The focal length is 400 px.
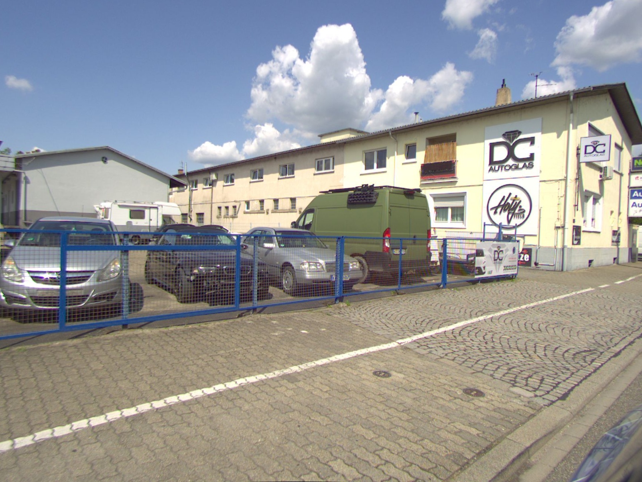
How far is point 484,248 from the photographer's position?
1177 cm

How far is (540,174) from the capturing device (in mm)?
18195

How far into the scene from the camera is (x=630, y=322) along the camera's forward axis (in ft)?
23.9

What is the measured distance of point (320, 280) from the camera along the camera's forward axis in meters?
8.32

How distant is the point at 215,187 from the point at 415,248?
1246 inches

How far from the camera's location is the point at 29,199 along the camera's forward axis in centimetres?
2719

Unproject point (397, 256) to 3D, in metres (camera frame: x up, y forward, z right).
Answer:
(-0.37, 10.31, 1.92)

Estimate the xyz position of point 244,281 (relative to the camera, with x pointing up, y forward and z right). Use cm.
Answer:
(-72, 733, -143)

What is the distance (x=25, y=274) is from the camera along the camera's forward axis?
5120 mm

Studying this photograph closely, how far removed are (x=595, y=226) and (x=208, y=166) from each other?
31698 mm

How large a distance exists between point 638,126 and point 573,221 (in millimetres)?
11113

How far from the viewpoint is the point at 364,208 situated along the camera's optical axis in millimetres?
10801

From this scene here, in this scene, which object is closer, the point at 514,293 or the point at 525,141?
the point at 514,293

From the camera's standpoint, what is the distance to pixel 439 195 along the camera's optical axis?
71.6ft

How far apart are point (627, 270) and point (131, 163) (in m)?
32.8

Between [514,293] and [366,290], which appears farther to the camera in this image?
[514,293]

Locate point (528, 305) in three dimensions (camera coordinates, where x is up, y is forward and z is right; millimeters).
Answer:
(-1271, 8499, 4260)

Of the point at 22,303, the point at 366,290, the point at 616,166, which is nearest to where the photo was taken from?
the point at 22,303

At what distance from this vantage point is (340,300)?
8.01 meters

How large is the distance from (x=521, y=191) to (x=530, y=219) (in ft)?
4.37

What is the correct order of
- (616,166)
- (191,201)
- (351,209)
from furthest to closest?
1. (191,201)
2. (616,166)
3. (351,209)

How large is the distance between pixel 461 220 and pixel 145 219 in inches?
773

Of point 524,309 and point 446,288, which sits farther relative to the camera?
point 446,288
